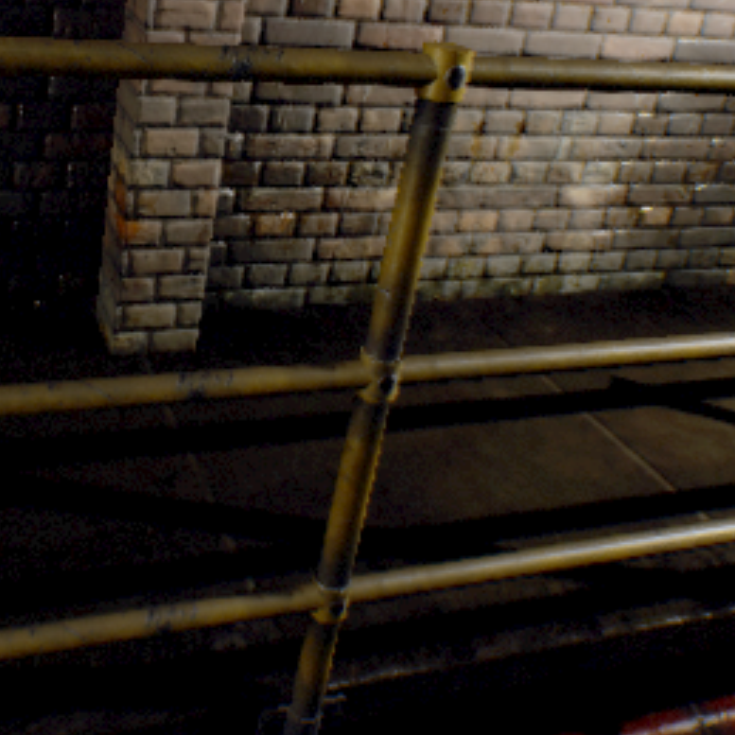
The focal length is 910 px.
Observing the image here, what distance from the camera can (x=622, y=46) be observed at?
10.6 feet

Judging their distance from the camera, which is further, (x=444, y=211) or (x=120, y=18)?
(x=444, y=211)

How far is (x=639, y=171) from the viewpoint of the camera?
3581 millimetres

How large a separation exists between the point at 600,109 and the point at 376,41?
0.96 m

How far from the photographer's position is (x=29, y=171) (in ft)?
8.08

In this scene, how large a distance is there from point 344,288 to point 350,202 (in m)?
0.33

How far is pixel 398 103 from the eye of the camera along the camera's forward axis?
293 centimetres

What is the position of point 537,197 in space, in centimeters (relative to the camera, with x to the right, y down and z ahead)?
(59, -64, 342)

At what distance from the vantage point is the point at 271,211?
2.93 meters

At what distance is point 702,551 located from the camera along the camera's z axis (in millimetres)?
2591

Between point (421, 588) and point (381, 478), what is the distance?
27.1 inches

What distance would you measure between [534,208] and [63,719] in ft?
7.87

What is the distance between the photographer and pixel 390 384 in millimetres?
1524

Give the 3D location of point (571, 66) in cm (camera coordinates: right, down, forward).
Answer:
(29, -45, 137)

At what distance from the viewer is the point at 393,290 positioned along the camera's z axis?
1.44 metres

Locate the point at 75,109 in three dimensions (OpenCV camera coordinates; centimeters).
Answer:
(-83, -73, 242)

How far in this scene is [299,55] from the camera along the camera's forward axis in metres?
1.16

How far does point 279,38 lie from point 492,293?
1.38 metres

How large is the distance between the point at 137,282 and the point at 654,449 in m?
1.54
